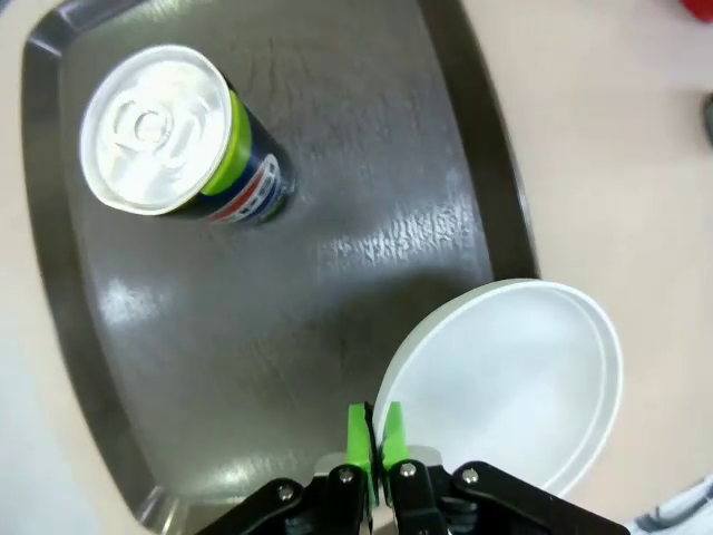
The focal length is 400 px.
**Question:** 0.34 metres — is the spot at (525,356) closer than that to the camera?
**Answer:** Yes.

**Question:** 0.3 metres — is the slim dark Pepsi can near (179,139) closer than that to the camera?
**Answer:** Yes.

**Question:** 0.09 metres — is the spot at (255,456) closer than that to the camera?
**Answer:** No.

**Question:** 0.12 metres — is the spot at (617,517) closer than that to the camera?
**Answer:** No.

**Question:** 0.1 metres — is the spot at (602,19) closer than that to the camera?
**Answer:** No.

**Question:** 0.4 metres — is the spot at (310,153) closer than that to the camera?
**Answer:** Yes.

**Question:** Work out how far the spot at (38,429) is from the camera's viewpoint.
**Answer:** 0.222 metres.

